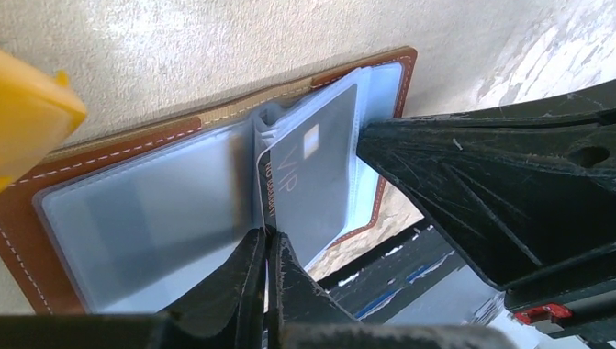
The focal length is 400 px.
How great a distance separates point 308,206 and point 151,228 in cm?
6.7

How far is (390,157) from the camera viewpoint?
6.41 inches

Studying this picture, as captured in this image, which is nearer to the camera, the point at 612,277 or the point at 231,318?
the point at 231,318

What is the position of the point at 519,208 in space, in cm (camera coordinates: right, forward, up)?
(7.6, 14.5, -1.2)

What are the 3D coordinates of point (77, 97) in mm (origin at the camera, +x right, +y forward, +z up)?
(-55, 91, 18)

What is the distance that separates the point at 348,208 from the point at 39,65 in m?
0.148

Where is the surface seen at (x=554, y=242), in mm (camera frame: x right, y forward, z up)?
(86, 141, -24)

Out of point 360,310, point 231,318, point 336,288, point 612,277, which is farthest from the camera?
point 360,310

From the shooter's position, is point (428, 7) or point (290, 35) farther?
point (428, 7)

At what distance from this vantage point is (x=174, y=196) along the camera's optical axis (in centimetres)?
12.3

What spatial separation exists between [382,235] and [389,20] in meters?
0.154

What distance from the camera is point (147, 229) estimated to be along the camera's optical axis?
0.404ft

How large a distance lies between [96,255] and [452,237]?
0.130 m

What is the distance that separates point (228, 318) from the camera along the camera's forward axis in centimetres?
7.0

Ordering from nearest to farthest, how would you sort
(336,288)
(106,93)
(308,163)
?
1. (106,93)
2. (308,163)
3. (336,288)

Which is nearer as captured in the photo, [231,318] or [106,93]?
[231,318]

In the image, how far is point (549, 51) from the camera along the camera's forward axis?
0.895ft

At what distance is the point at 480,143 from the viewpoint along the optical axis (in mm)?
137

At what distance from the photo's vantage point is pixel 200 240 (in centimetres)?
14.3

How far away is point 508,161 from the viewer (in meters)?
0.131

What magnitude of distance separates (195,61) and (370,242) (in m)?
0.185

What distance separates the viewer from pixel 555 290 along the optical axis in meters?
0.136

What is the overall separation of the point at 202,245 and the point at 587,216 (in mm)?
132
